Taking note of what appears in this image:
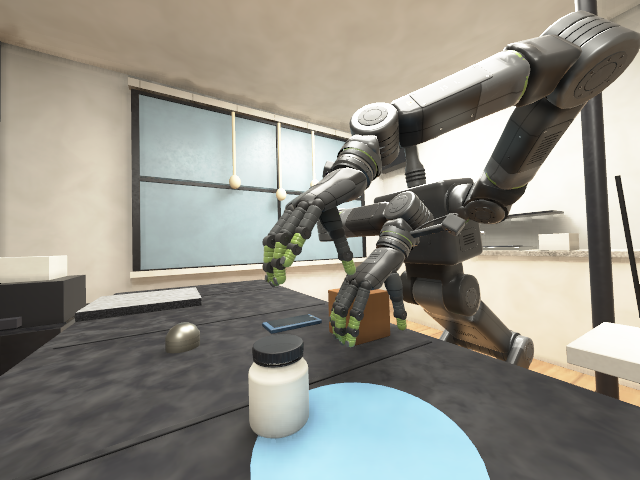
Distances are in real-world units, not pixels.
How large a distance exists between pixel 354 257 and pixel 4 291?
3387 mm

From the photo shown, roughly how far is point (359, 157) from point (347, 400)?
318mm

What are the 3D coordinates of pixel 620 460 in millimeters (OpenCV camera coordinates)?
(275, 202, 228)

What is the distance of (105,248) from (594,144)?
3.592m

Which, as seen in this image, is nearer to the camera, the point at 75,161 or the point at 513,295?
the point at 513,295

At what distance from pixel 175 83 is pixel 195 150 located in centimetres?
75.6

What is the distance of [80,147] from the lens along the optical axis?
239.9 cm

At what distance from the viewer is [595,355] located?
37.9 centimetres

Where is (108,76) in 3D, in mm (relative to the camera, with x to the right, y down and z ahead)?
(-2151, -1663, 2526)

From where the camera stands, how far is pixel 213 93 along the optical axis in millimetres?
2963

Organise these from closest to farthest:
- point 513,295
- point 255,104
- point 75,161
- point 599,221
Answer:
1. point 599,221
2. point 513,295
3. point 75,161
4. point 255,104

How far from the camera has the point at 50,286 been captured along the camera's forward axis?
4.203ft

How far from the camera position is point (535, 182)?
255.7cm

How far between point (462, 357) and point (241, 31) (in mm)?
2770

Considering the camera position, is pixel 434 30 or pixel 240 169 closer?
pixel 434 30

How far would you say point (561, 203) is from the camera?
2.387 metres

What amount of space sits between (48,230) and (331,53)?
3.109 m

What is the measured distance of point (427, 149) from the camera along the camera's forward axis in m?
3.641

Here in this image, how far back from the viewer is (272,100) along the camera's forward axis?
10.292 feet

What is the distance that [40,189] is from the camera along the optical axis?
225.2 centimetres

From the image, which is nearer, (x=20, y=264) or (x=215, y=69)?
(x=20, y=264)

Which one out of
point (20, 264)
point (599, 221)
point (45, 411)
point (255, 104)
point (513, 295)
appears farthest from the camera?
point (255, 104)

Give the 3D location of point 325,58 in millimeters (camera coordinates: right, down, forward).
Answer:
(54, -1797, 2459)
